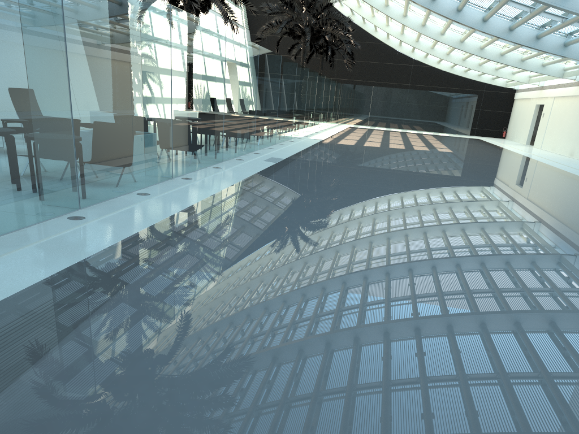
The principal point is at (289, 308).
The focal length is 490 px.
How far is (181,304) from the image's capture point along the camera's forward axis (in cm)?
379

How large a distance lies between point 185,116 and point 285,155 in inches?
219

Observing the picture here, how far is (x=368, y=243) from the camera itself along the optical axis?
5871 millimetres

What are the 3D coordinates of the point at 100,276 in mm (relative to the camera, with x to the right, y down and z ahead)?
(-1609, -278, 4193)

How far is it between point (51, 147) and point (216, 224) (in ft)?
6.51

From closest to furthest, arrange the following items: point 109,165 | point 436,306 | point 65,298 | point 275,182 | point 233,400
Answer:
1. point 233,400
2. point 65,298
3. point 436,306
4. point 109,165
5. point 275,182

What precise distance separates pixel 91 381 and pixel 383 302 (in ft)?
7.95

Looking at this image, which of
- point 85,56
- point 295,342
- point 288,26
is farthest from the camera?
point 288,26

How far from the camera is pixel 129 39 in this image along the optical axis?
660cm

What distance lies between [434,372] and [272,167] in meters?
9.16

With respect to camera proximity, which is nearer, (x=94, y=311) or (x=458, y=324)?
(x=94, y=311)

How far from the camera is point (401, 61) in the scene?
34.5 meters

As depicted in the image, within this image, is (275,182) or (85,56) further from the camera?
(275,182)

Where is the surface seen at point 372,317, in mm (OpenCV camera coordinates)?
(646, 72, 3843)

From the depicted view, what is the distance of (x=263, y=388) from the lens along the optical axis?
2794 mm

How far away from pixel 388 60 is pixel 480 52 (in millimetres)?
13402

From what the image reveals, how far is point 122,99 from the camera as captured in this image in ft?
21.9

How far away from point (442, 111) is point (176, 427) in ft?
119

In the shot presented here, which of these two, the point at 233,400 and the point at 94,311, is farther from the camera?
the point at 94,311

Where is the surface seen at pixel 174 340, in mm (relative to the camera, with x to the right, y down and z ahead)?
(-755, 209, 3236)

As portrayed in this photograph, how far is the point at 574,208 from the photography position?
9.55 meters

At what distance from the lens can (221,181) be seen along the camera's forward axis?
9050 mm

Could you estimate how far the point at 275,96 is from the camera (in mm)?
15305
